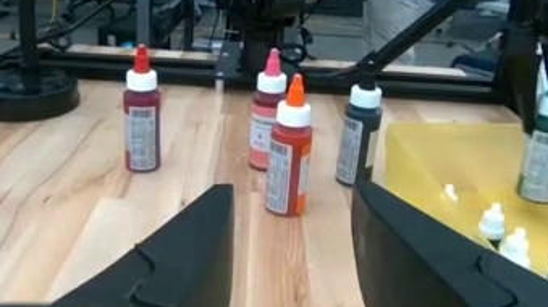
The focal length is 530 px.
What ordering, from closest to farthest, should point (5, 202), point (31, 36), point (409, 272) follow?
point (409, 272) → point (5, 202) → point (31, 36)

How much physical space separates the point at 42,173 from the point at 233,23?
37.2cm

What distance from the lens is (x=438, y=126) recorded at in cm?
48.7

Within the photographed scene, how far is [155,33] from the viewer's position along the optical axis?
1.958m

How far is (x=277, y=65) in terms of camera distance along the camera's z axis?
50.2cm

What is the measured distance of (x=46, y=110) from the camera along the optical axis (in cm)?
59.9

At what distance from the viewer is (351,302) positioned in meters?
0.363

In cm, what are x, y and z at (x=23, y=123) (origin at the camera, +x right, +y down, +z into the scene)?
(-28.6, -3.4, 58.2)

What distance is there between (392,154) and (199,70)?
15.47 inches

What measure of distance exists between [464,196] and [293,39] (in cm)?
39.4

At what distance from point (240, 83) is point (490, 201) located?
382 mm

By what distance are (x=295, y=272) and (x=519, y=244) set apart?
15.5cm

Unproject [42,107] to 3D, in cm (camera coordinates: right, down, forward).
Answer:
(-27.0, -5.4, 59.4)

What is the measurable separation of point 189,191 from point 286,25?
1.122 ft

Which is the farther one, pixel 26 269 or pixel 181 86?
pixel 181 86

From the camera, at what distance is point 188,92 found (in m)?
0.721

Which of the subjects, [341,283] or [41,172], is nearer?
[341,283]

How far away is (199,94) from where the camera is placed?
71.8 cm

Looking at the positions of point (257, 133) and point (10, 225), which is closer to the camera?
point (10, 225)

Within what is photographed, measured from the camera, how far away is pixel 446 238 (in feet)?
0.266

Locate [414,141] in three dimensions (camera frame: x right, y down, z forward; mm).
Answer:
(128, -12, 488)

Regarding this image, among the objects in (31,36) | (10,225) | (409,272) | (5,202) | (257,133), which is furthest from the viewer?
(31,36)

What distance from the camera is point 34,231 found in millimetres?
402
